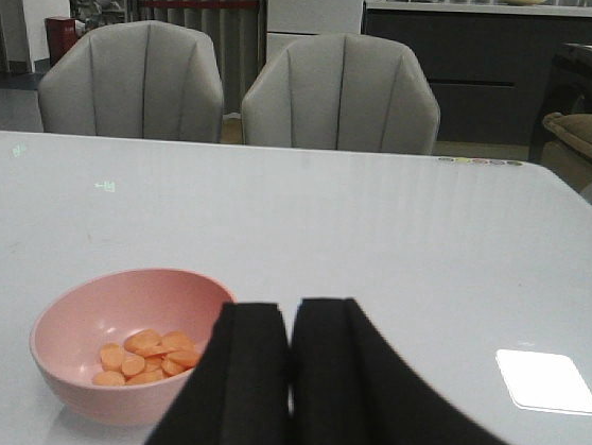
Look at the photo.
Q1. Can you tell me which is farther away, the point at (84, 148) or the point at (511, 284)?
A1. The point at (84, 148) is further.

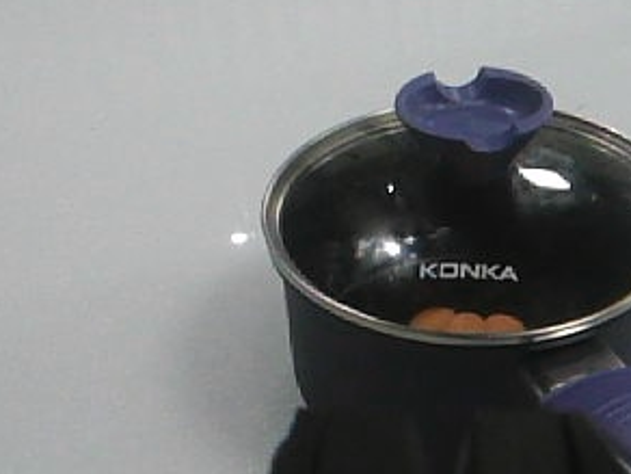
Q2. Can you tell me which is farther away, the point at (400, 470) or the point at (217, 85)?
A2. The point at (217, 85) is further.

